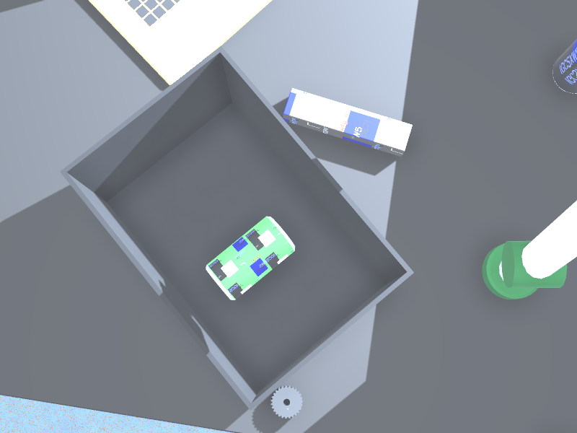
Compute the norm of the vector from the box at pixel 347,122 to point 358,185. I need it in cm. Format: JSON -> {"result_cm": 9.9}
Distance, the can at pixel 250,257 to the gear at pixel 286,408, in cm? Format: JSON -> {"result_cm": 22.4}
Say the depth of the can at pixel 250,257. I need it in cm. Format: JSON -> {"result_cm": 112.4}
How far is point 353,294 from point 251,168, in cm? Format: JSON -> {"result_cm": 24.8}
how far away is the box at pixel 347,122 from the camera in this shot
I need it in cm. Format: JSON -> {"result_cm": 118.8}
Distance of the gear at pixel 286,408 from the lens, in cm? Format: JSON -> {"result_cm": 113.7}
